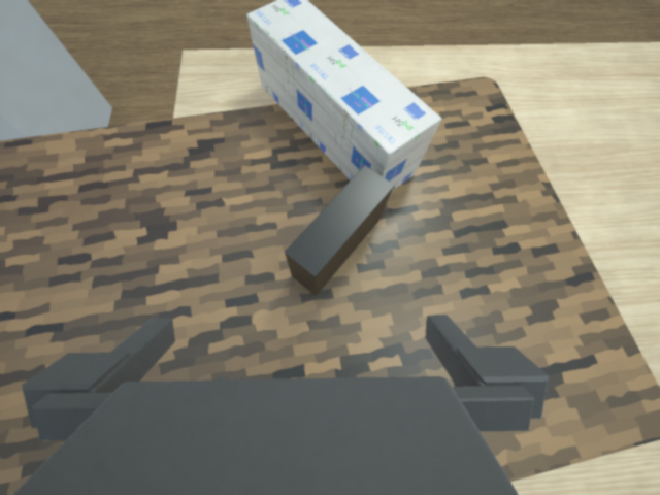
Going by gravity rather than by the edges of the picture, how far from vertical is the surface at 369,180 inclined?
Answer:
about 90°
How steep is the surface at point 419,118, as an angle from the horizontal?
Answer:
about 0°
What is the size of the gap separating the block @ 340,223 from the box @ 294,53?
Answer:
about 0.4in
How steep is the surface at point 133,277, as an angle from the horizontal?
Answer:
about 0°
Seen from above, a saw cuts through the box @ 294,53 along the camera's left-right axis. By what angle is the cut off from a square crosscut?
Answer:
about 43°
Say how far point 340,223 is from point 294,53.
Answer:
about 7.1in
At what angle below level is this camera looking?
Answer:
about 69°
